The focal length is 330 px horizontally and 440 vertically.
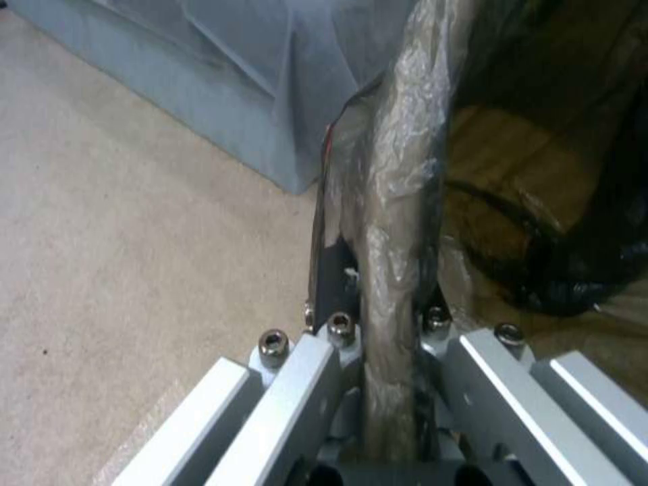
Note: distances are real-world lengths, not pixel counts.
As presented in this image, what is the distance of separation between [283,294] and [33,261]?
1.456 feet

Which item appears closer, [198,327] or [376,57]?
[198,327]

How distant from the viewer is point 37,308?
523mm

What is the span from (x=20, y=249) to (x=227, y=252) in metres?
0.373

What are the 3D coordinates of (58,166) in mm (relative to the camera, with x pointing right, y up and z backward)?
(-582, 138, -721)

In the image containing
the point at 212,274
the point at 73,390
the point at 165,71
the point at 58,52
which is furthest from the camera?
the point at 58,52

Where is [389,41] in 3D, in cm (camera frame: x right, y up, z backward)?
(12.0, 28.7, -60.8)

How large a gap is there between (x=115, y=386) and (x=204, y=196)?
310mm

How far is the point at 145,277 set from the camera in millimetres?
558

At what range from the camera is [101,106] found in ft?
2.801

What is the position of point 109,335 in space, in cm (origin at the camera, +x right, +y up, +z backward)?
(-32.4, -9.7, -49.8)

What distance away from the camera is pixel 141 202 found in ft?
2.156

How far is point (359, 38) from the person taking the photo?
525mm

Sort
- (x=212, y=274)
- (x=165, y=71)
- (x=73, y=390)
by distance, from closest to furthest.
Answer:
(x=73, y=390) < (x=212, y=274) < (x=165, y=71)

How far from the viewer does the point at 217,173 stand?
70.8cm

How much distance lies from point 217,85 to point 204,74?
3.7 cm

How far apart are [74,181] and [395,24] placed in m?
0.690

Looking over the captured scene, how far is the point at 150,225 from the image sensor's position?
625 mm

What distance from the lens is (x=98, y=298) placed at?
0.535m

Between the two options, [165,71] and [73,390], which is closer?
[73,390]

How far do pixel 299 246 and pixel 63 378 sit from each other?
374 mm

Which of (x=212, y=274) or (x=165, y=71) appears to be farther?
(x=165, y=71)

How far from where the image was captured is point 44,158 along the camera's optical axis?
735 mm
